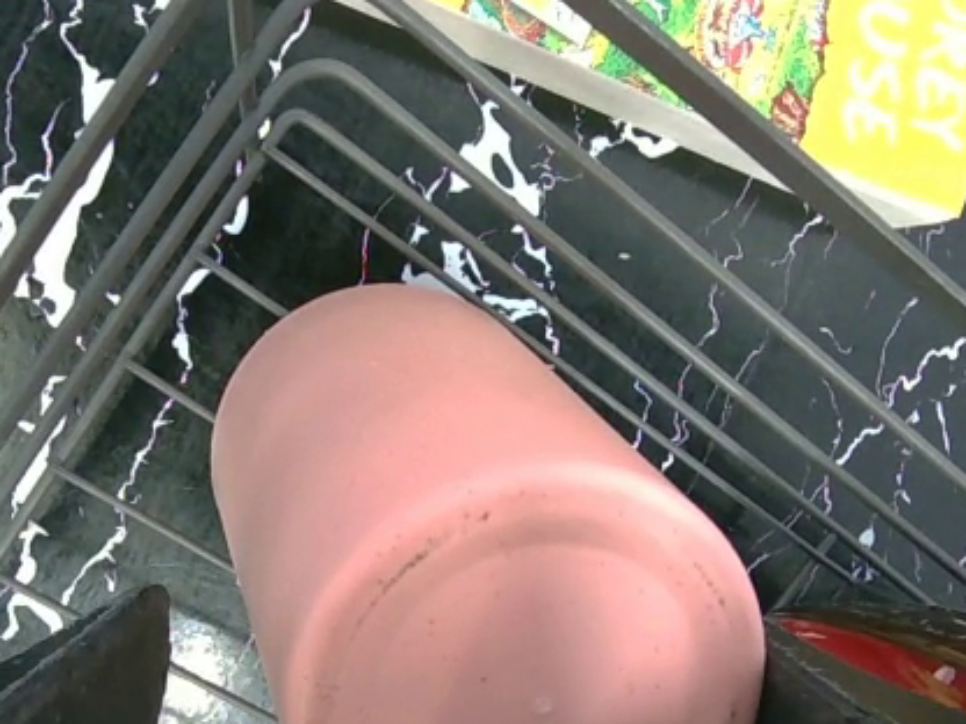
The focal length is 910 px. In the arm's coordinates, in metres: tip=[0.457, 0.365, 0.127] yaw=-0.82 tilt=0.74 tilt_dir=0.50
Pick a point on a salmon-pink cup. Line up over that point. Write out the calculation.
Salmon-pink cup: at (509, 641)
Where the gripper would land: (423, 613)
Error right in the picture ≈ 0.000 m
Error up in the picture ≈ 0.010 m (measured parallel to the ground, though from here the point appears below the landing spot)
Picture right, in the arm's axes = (cos(yaw), sin(yaw)) = (cos(-0.82), sin(-0.82)) = (0.682, -0.731)
Picture up, in the arm's axes = (-sin(yaw), cos(yaw)) = (0.731, 0.682)
Move = error right * picture right + error up * picture up = 0.000 * (0.682, -0.731) + 0.010 * (0.731, 0.682) = (0.007, 0.007) m
New position = tip + move = (0.457, 0.365) + (0.007, 0.007) = (0.464, 0.372) m
Length of the move = sqrt(0.007^2 + 0.007^2) = 0.010 m
Already lined up (within 0.02 m)? 0.010 < 0.02, so yes
